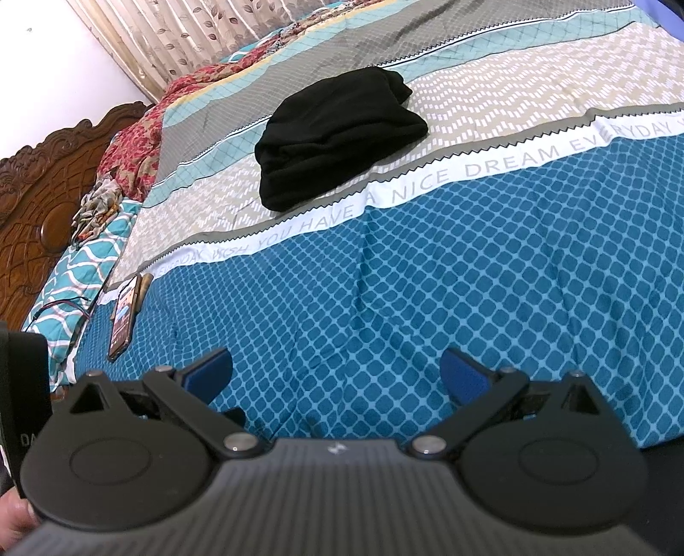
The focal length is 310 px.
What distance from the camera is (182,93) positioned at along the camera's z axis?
1003 mm

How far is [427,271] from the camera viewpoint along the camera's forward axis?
217 mm

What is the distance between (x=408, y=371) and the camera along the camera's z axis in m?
0.186

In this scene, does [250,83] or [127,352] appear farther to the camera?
[250,83]

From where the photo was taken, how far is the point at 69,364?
56.3cm

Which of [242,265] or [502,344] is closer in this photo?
[502,344]

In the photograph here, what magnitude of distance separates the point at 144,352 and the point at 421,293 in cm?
35.1

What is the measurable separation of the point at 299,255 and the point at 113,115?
1501 mm

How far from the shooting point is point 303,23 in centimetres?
88.3

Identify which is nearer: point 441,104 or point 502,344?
point 502,344

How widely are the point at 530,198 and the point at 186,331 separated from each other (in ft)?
1.185

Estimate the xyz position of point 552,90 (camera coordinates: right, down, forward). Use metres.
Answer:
(0.254, -0.215, 0.258)

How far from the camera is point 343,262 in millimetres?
273

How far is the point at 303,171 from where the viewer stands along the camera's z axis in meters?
0.349

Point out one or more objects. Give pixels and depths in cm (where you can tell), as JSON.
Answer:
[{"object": "phone", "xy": [124, 316], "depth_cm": 44.9}, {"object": "curtain", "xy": [192, 38], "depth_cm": 109.5}, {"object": "carved wooden headboard", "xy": [38, 192]}, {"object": "bedspread", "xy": [427, 278], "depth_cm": 21.3}]

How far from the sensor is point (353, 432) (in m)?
0.183

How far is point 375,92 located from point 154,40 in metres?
1.537

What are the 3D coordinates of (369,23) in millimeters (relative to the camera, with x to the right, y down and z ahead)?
(82, -585, 568)
